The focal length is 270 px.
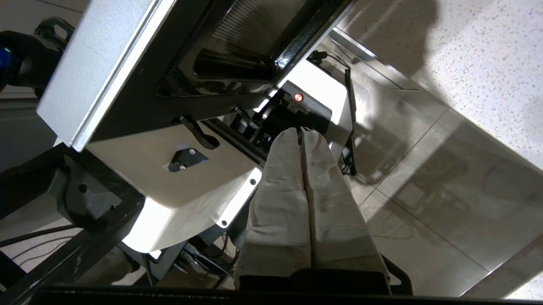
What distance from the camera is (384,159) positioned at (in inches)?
43.95

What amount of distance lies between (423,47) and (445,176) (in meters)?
0.91

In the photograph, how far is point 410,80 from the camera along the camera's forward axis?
33.7cm

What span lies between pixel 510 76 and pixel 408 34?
4.71 inches

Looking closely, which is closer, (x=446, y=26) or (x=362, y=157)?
(x=446, y=26)

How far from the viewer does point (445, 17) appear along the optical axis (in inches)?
12.00

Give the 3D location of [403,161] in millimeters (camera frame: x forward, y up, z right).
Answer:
(1092, -30, 526)

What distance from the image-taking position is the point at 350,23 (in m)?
0.34

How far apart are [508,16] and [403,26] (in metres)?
0.10

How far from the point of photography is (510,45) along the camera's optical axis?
0.29 meters

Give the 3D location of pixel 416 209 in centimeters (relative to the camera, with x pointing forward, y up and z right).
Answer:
(112.7, -23.4, 59.9)

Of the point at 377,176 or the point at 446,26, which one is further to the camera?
the point at 377,176

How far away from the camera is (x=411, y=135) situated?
1.05 meters

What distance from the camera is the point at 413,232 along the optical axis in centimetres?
115.7

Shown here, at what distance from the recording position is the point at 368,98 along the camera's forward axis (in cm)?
106.0

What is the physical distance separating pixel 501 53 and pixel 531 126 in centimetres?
9.1

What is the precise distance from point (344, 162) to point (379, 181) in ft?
0.82

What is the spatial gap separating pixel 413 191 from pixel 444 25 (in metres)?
0.94

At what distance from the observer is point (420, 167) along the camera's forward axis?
1.08 m

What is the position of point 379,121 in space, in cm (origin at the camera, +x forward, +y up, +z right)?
(107.7, 12.6, 42.0)
